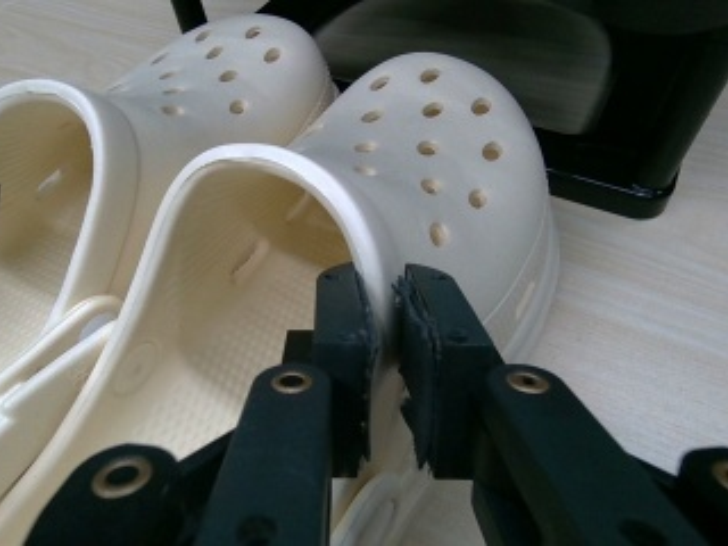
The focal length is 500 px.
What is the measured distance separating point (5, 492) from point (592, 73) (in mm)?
317

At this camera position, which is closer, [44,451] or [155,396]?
[44,451]

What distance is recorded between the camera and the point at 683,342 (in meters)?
0.187

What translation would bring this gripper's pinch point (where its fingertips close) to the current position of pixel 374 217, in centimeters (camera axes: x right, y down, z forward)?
(-0.1, -2.0, -1.0)

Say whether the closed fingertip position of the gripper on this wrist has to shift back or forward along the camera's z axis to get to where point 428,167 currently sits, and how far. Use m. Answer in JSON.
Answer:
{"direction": "forward", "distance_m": 0.039}

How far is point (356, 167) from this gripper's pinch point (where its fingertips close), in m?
0.048

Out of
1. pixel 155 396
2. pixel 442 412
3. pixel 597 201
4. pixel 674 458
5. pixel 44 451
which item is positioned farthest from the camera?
pixel 597 201

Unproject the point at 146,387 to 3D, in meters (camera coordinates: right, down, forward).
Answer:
(-0.062, 0.033, 0.137)

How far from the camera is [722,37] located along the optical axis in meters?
0.162

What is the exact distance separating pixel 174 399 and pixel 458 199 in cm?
10.3

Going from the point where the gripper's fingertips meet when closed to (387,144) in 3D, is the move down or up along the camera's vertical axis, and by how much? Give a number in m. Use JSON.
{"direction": "up", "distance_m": 0.049}

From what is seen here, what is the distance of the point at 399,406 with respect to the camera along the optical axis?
9.5 centimetres

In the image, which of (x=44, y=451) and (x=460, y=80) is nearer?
(x=44, y=451)

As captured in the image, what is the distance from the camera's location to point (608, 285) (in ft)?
0.666

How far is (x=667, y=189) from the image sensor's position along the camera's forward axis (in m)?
0.212

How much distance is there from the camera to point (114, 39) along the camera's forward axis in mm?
355

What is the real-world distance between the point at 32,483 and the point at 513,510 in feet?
0.362

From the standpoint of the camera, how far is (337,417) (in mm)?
77

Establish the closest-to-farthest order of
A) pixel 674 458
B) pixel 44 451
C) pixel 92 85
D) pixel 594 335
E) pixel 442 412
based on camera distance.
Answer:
pixel 442 412, pixel 44 451, pixel 674 458, pixel 594 335, pixel 92 85

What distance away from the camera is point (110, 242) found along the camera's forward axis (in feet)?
0.461

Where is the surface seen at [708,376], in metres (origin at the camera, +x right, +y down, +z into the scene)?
(0.121, 0.036, 0.179)

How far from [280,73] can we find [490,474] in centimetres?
17.8

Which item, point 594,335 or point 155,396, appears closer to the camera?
point 155,396

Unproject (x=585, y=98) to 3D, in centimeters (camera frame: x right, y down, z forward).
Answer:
(11.8, -9.3, 27.0)

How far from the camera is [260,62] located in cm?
20.1

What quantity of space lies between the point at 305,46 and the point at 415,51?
122 millimetres

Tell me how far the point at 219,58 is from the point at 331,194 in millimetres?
138
